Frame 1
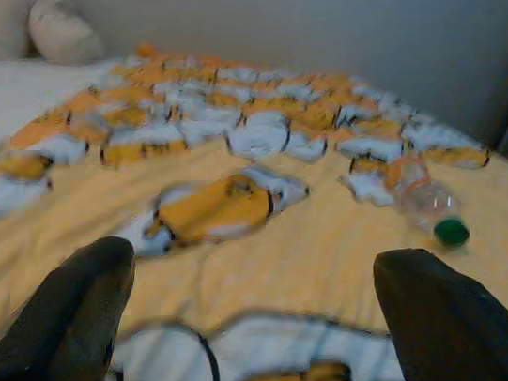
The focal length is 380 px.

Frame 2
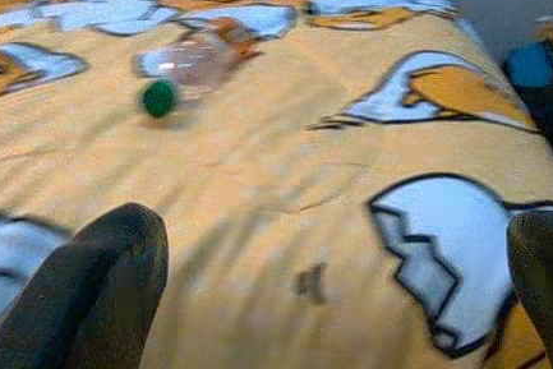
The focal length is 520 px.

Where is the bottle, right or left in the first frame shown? right
